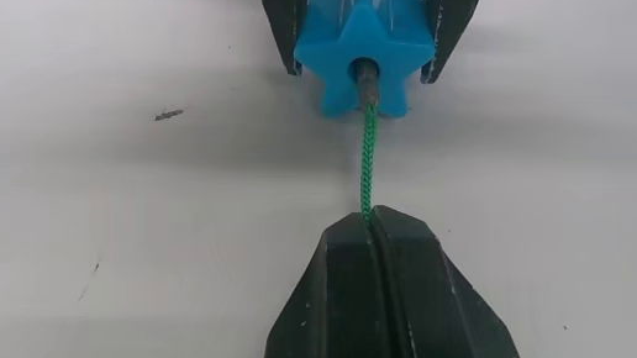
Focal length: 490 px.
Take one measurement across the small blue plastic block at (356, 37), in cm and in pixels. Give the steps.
True size: about 3.0 cm
Endpoints: (308, 14), (418, 67)
Apparent size = sqrt((418 - 308)^2 + (67 - 14)^2) = 122 px
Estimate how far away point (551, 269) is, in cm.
9.7
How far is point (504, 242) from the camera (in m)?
0.10
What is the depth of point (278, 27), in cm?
11.4
